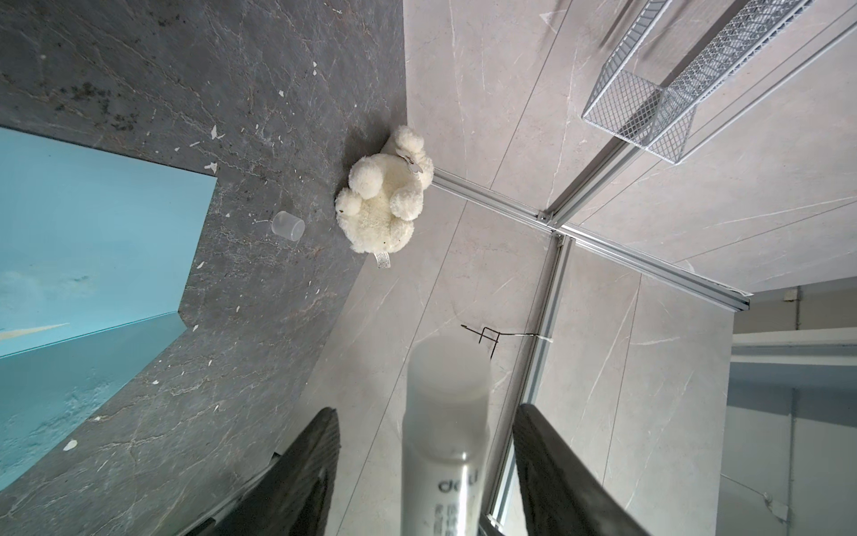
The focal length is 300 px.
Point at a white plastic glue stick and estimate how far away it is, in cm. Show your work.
Location: (438, 470)
Edges: (402, 435), (489, 436)
Span in pixels = sqrt((489 - 402)^2 + (436 - 435)^2) = 87 px
Physical span: about 2.3 cm
Distance = focal length * physical span / span in pixels = 300 * 2.3 / 87 = 7.9 cm
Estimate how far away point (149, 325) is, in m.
0.229
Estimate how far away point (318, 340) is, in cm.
61.4
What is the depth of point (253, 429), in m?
0.474
